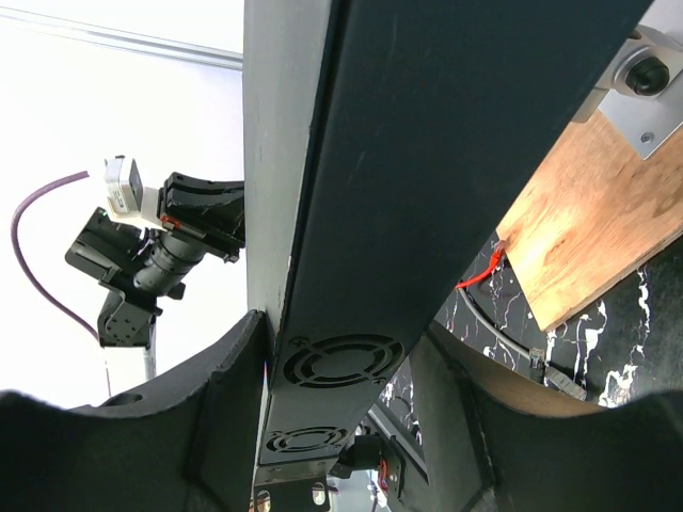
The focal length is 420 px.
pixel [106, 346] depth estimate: 50.9 centimeters
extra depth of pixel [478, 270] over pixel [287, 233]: 46.0 centimeters
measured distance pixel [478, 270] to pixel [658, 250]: 23.9 centimeters
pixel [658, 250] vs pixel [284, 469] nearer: pixel [284, 469]
